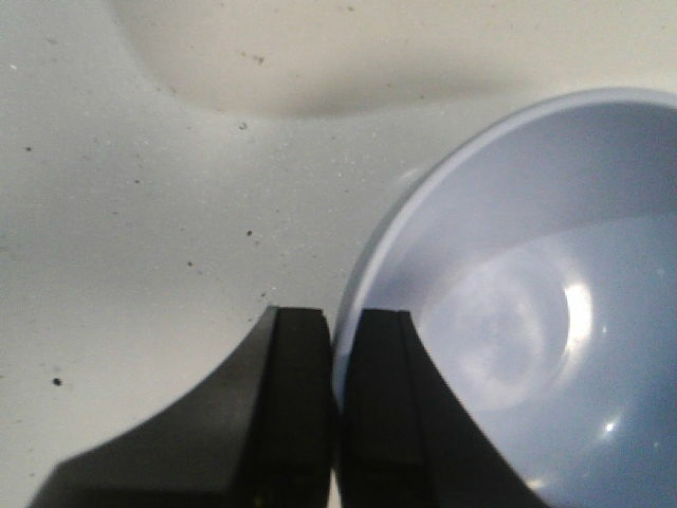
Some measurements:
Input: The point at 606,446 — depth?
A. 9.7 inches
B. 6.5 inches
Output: B
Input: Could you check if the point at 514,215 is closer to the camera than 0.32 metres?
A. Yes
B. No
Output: A
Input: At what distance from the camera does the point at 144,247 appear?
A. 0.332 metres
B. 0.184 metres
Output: B
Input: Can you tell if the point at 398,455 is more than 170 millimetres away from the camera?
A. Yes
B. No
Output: B
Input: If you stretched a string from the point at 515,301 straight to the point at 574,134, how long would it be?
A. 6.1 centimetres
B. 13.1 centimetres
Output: A
